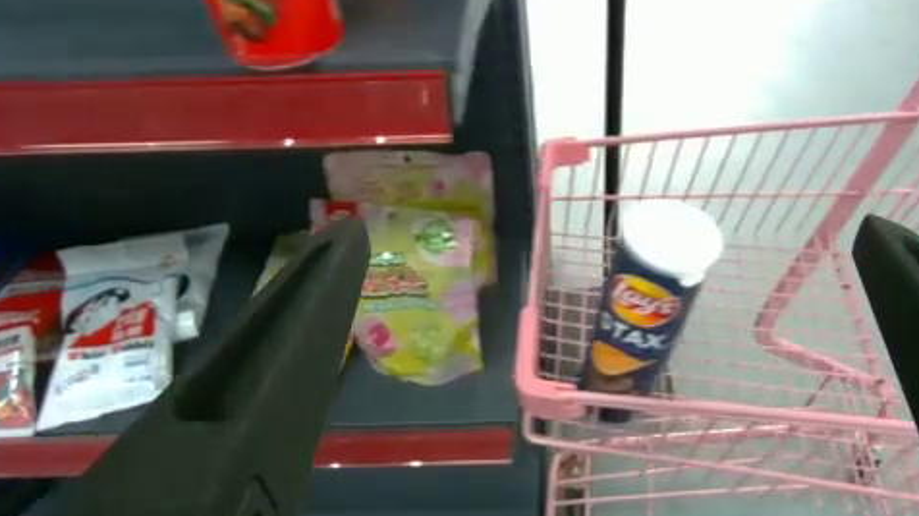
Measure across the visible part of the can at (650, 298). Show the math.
Real size: about 5.9 cm
Edges: (604, 288), (689, 308)
Size in pixels = sqrt((689 - 604)^2 + (308 - 288)^2) = 87 px
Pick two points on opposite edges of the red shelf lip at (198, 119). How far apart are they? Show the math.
Real size: about 4.1 cm
Edges: (197, 78), (199, 149)
Size in pixels = sqrt((199 - 197)^2 + (149 - 78)^2) = 71 px
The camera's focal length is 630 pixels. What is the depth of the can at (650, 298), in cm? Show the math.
Depth = focal length * real size / size in pixels = 630 * 5.9 / 87 = 42.7 cm
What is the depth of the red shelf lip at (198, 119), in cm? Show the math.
Depth = focal length * real size / size in pixels = 630 * 4.1 / 71 = 36.4 cm
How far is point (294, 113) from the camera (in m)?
0.363
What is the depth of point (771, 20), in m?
2.381
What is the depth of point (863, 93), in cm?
206.5
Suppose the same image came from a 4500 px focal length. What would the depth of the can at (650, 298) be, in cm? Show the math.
Depth = focal length * real size / size in pixels = 4500 * 5.9 / 87 = 305.2 cm
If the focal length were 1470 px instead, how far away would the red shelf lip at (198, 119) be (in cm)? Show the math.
Depth = focal length * real size / size in pixels = 1470 * 4.1 / 71 = 84.9 cm
